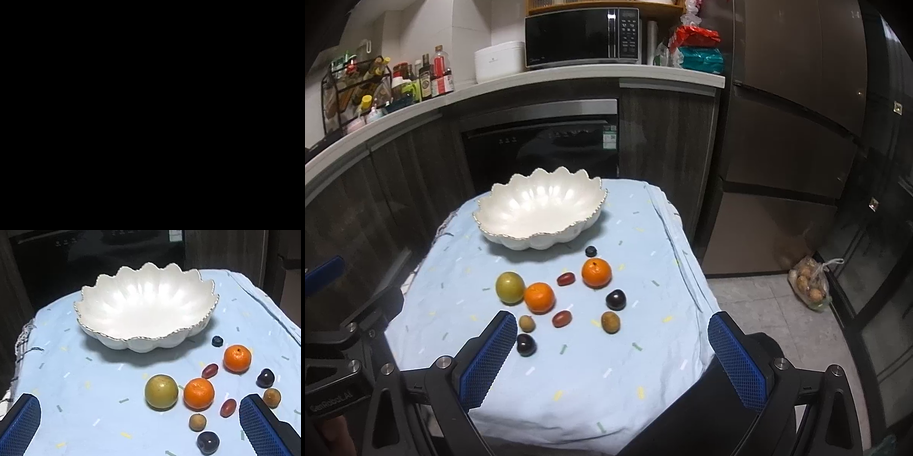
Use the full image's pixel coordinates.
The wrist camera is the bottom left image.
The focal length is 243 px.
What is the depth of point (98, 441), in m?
0.30
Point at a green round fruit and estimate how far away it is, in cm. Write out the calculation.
Location: (161, 392)
Endpoints: (144, 392), (178, 392)
Apparent size = 178 − 144 = 34 px
Real size ≈ 4.7 cm
Depth = focal length × real size ÷ apparent size = 243 × 4.7 ÷ 34 = 33.6 cm
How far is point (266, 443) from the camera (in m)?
0.08
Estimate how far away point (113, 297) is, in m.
0.56
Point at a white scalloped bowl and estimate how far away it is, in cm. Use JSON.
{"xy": [147, 307], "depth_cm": 54.6}
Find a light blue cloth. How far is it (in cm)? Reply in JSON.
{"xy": [103, 453], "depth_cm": 28.4}
